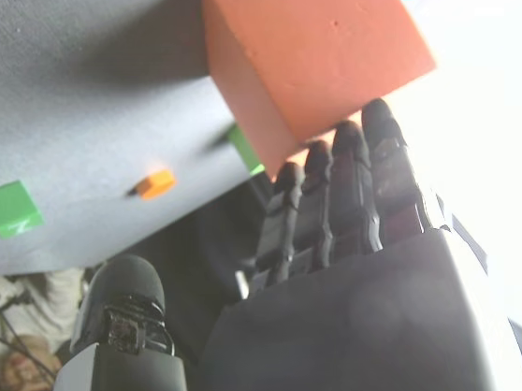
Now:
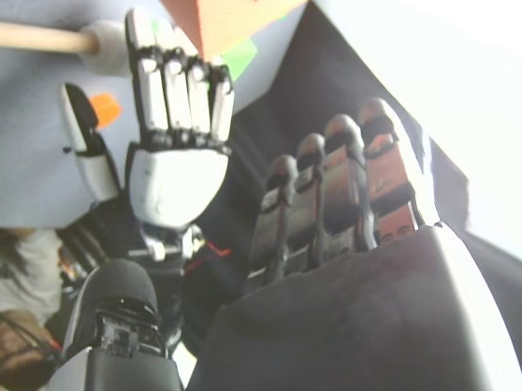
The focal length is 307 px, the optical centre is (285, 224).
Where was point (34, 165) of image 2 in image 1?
[89, 224]
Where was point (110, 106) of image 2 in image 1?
[167, 181]
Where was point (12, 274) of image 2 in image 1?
[33, 300]
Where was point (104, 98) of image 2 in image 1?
[163, 174]
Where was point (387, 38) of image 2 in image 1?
[418, 125]
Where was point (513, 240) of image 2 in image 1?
out of view
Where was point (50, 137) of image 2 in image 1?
[109, 203]
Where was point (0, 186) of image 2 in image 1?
[55, 241]
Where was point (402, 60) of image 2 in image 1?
[431, 145]
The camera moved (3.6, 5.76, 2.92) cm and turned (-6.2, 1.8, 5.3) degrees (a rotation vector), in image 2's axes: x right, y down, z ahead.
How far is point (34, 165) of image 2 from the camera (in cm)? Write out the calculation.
Same point in image 1: (89, 224)
Lens distortion: small
Corrected for the turn = (89, 224) rotated by (6.2, -1.8, -5.3) degrees = (74, 209)
Disparity in y = 209 - 165 = 44 px
Pixels from centre = 209 - 224 = -15 px
Depth = (focal length * move down - pixels from centre * move ahead) / disparity = (307 * 5.76 - (-15) * 2.92) / 44 = (1768.32 - (-43.8)) / 44 = 1812.12 / 44 = 41.2 cm
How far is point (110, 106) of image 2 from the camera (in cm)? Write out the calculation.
Same point in image 1: (167, 181)
Lens distortion: small
Corrected for the turn = (167, 181) rotated by (6.2, -1.8, -5.3) degrees = (148, 158)
Disparity in y = 158 - 106 = 52 px
Pixels from centre = 158 - 224 = -66 px
Depth = (focal length * move down - pixels from centre * move ahead) / disparity = (307 * 5.76 - (-66) * 2.92) / 52 = (1768.32 - (-192.72)) / 52 = 1961.04 / 52 = 37.7 cm
